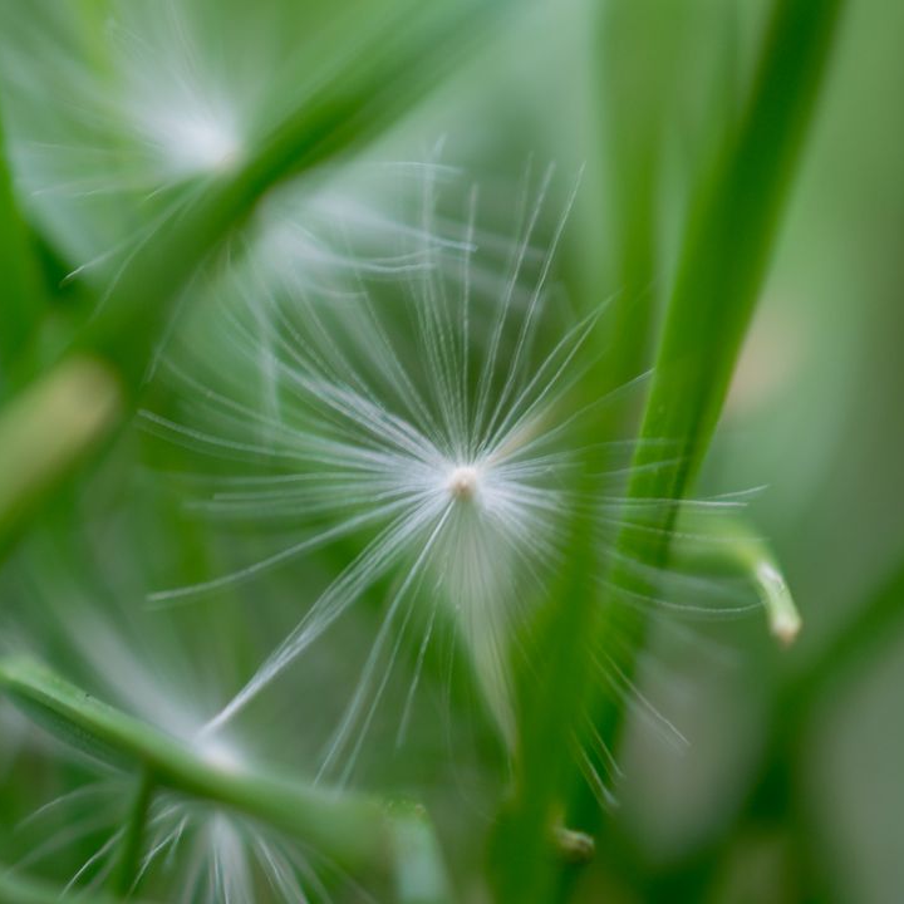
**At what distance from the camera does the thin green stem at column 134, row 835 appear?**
1.9 inches

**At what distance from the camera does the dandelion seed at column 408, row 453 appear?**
2.3 inches

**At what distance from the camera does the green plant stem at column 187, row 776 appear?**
1.8 inches

